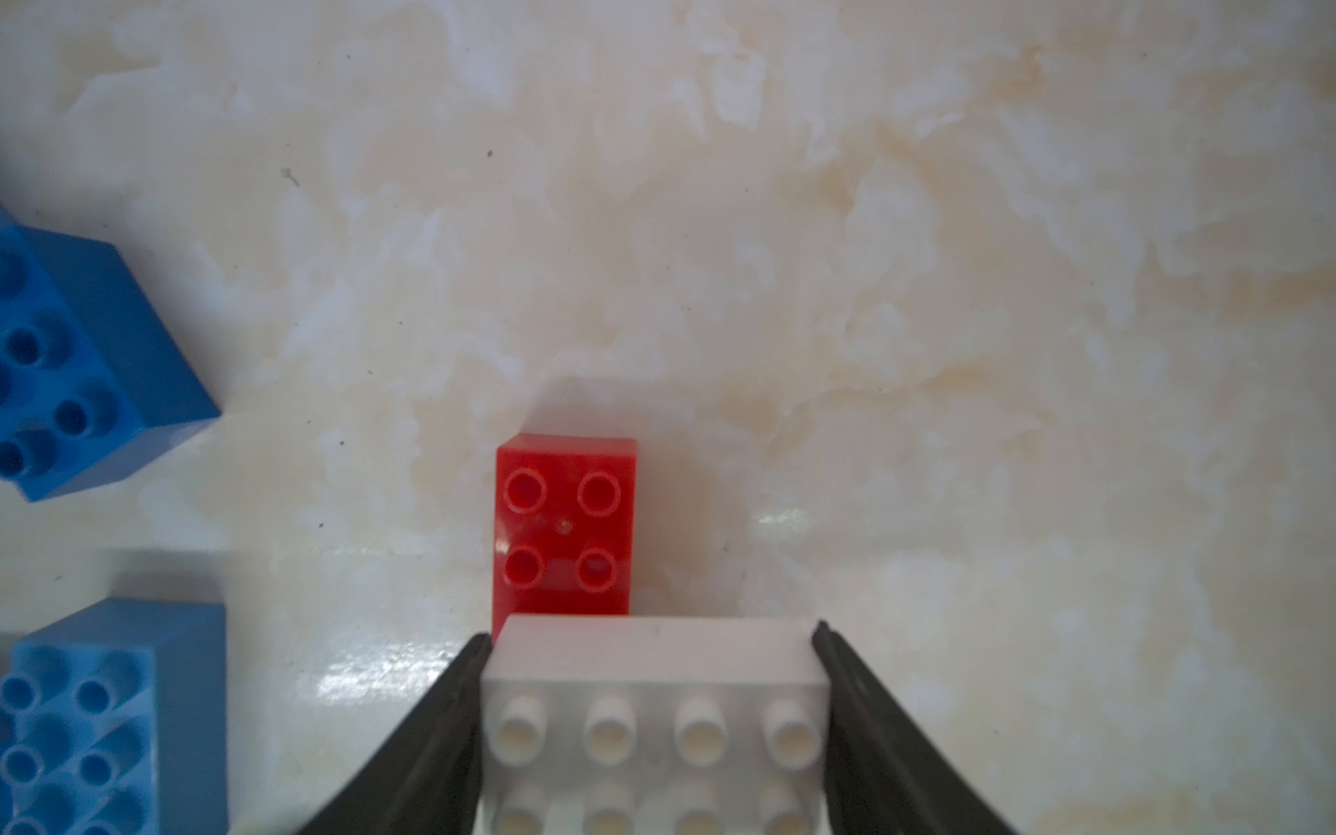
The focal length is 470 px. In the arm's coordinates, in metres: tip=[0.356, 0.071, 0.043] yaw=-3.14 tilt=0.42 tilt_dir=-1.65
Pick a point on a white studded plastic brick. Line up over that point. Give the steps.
White studded plastic brick: at (656, 723)
Going straight down, the gripper lands at: (656, 671)
Gap right in the picture ≈ -0.001 m
Gap up in the picture ≈ 0.003 m
Picture right, in the arm's axes = (cos(yaw), sin(yaw)) = (cos(-3.14), sin(-3.14)) = (-1.000, -0.002)
Picture up, in the arm's axes = (-sin(yaw), cos(yaw)) = (0.002, -1.000)
Move = gap right * picture right + gap up * picture up = -0.001 * (-1.000, -0.002) + 0.003 * (0.002, -1.000) = (0.001, -0.003) m
Goal = tip + move = (0.356, 0.071) + (0.001, -0.003) = (0.357, 0.068) m
Length of the move = sqrt(0.001^2 + (-0.003)^2) = 0.003 m
Lined up before moving (within 0.02 m)? 0.003 < 0.02, so yes
